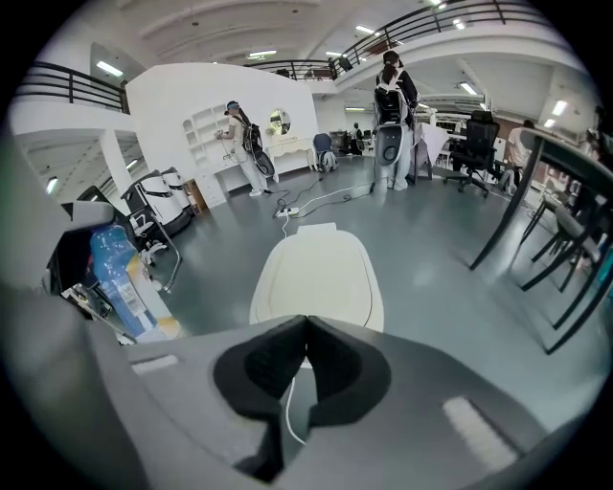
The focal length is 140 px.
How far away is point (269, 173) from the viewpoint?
7.424 feet

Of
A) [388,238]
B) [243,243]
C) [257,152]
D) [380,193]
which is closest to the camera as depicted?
[388,238]

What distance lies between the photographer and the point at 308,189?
201.0cm

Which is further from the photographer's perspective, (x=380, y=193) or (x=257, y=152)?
(x=257, y=152)

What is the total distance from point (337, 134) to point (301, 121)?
3771 mm

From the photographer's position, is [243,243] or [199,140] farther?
[199,140]

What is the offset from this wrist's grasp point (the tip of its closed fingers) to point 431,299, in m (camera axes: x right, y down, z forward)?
(0.564, 0.194, 0.404)

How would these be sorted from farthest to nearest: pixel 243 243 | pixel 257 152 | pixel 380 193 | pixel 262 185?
pixel 262 185 → pixel 257 152 → pixel 380 193 → pixel 243 243

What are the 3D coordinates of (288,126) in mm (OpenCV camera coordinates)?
(-422, -2630, 2702)

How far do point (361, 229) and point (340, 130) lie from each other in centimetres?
685.9

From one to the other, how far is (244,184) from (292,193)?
5.887ft

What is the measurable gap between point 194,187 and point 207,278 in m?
2.32

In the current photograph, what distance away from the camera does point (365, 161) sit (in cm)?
336.9

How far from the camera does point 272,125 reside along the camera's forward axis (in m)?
2.55

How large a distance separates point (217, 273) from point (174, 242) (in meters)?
1.45

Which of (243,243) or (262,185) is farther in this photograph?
(262,185)

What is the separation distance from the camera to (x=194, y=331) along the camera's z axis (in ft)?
1.98

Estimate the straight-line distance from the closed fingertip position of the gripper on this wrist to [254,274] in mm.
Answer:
848

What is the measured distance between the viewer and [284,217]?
1413 mm

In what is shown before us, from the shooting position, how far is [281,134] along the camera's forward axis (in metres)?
2.71

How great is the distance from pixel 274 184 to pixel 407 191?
2.40 meters

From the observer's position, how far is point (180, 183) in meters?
2.21

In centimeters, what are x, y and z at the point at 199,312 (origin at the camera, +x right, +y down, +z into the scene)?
(-64.8, 41.1, 70.3)

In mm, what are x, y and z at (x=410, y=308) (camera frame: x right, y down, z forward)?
(438, 275, 511)

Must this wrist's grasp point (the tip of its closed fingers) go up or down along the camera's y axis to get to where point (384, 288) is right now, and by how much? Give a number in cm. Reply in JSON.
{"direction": "down", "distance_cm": 15.6}

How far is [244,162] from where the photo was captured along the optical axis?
6.514ft

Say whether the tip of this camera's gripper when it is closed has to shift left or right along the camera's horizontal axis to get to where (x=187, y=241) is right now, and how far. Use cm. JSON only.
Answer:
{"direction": "left", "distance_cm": 153.3}
